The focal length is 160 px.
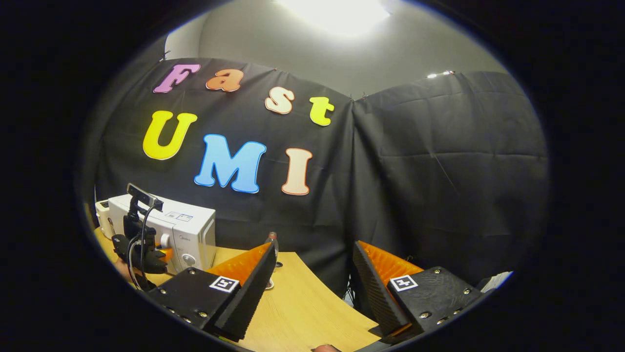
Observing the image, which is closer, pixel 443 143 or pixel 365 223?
pixel 443 143

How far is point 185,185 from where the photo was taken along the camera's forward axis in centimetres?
58.7

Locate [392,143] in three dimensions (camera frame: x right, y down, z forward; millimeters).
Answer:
(451, -230, 796)

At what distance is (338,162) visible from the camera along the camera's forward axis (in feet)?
3.264

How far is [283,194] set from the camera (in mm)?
842

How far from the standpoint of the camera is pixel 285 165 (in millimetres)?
857

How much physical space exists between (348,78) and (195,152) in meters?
1.565

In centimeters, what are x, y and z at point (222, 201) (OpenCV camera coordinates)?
(-45.8, 12.6, 68.2)

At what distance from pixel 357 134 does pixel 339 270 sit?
1073mm

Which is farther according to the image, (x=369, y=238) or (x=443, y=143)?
(x=369, y=238)

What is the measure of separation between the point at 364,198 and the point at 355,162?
0.267 m

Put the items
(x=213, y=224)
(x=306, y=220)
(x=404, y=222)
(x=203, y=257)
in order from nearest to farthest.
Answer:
1. (x=203, y=257)
2. (x=213, y=224)
3. (x=404, y=222)
4. (x=306, y=220)

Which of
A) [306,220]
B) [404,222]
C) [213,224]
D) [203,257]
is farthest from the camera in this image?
[306,220]

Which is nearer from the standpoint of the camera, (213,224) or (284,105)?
(213,224)

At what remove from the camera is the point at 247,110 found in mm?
755

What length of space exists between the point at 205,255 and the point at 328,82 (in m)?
1.612

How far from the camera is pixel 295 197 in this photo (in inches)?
34.31

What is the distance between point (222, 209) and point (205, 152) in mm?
334

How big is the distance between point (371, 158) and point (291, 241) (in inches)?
29.34

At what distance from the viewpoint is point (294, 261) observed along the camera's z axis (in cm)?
67.3

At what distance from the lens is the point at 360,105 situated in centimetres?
106.1

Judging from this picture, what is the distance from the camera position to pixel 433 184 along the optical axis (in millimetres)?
579

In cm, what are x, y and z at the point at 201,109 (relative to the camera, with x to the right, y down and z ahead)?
(-62.1, -43.6, 61.5)
